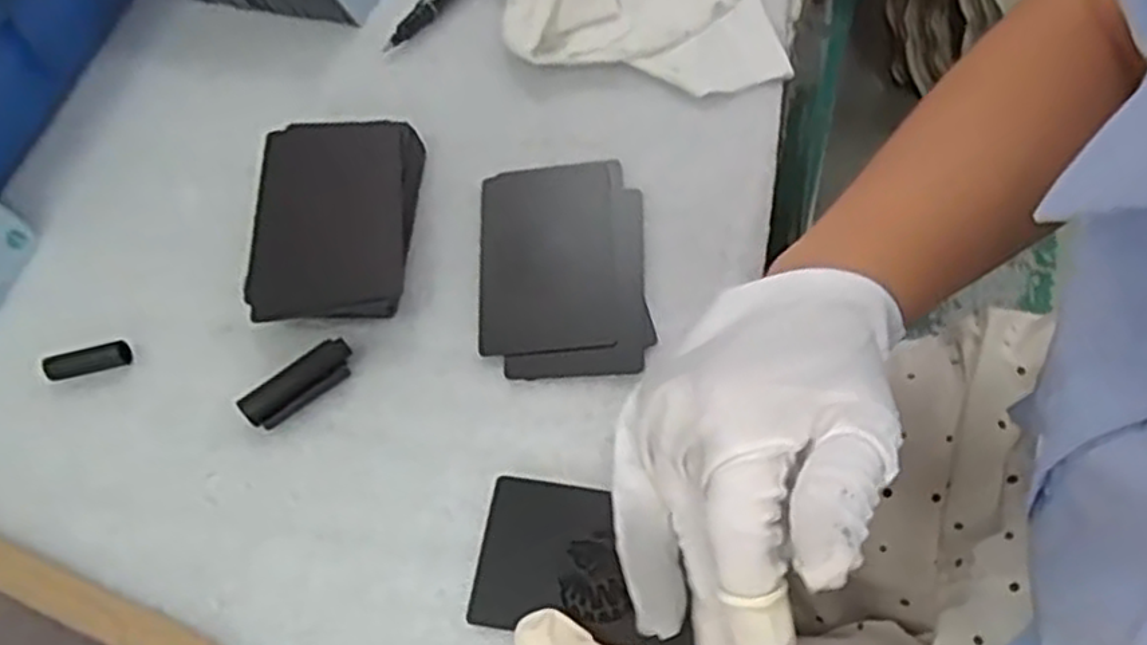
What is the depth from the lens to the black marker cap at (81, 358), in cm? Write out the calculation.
Edge pixels: (42, 371), (132, 350)
Physical span parallel to the image plane ≈ 3.7 cm
Span in pixels = √((132 − 42)² + (371 − 350)²) = 92 px
Focal length ≈ 900 px
Depth = focal length × physical span / span in pixels = 900 × 3.7 / 92 = 36.2 cm
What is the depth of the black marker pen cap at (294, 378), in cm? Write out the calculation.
Edge pixels: (246, 420), (351, 348)
Physical span parallel to the image plane ≈ 4.8 cm
Span in pixels = √((351 − 246)² + (420 − 348)²) = 127 px
Depth = focal length × physical span / span in pixels = 900 × 4.8 / 127 = 34.0 cm
